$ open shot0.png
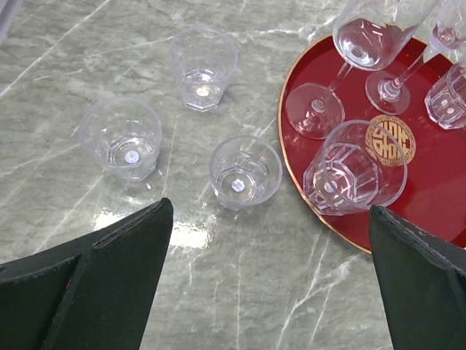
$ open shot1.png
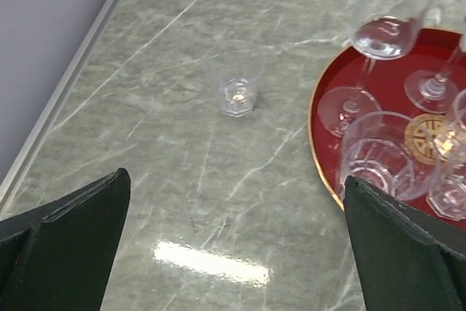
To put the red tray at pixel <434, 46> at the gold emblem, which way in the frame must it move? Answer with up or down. down
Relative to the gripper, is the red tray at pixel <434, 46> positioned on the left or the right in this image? right
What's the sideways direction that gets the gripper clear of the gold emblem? left
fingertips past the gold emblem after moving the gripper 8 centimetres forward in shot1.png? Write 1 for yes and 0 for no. 0
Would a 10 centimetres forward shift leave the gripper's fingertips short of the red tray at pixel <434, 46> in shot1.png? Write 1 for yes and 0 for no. 1
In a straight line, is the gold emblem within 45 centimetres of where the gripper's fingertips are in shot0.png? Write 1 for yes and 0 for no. 1
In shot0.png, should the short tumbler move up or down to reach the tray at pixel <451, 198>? down
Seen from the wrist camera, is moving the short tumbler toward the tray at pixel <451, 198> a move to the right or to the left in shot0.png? right
